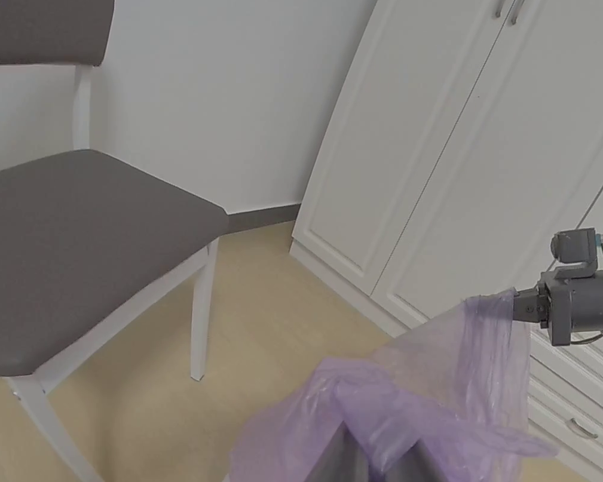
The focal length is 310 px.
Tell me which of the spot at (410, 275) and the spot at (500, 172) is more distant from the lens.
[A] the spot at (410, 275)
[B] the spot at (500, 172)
A
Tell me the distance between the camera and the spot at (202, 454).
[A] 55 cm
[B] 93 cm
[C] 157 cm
A
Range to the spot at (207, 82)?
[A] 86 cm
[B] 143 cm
A
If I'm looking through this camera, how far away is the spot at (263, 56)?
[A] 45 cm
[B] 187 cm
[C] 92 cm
C
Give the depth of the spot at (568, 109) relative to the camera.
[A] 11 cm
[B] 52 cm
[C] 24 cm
B
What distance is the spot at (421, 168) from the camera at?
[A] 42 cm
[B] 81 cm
B
